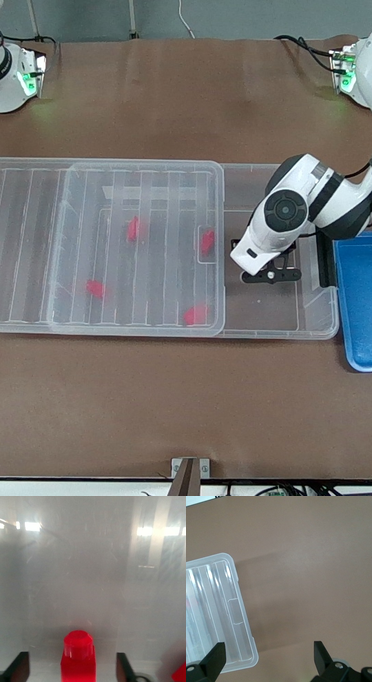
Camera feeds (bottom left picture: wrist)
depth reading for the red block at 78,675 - 5.6 in
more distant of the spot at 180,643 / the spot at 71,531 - The spot at 180,643
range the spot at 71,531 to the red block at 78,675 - 4.7 in
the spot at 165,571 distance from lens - 6.3 in
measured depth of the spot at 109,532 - 6.0 in
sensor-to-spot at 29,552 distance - 6.1 in
